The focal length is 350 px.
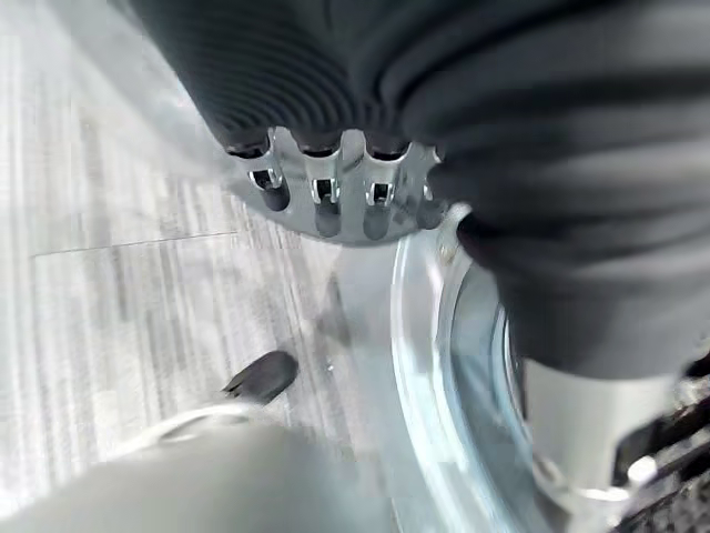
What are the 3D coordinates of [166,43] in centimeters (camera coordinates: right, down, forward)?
(-3.6, -4.5, 6.4)

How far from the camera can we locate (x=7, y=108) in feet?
1.81

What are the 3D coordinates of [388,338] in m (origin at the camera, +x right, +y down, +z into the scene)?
(0.034, 0.067, 0.445)

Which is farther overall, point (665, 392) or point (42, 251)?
point (42, 251)

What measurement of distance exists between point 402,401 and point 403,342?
7.8cm

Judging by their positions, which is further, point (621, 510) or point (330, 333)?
point (330, 333)

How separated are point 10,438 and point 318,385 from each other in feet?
1.36

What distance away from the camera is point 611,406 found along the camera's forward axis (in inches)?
2.53

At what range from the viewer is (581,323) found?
5.8 centimetres

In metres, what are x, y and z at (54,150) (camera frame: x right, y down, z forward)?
(-0.496, -0.219, 0.556)

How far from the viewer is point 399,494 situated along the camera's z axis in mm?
495

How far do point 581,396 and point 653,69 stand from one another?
5.4cm

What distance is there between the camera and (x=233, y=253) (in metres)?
0.59

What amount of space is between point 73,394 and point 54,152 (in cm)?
38.5

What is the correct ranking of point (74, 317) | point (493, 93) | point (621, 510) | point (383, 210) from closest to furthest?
point (493, 93)
point (621, 510)
point (383, 210)
point (74, 317)

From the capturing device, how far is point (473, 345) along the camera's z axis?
31.5cm

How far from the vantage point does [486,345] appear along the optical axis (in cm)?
30.9

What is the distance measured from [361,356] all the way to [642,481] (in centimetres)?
48.7

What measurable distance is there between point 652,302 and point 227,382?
571mm

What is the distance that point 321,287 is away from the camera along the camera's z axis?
2.044ft

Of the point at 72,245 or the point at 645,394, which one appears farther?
the point at 72,245

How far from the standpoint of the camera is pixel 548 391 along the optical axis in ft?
0.23

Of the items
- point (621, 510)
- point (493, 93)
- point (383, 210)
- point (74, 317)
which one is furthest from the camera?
point (74, 317)
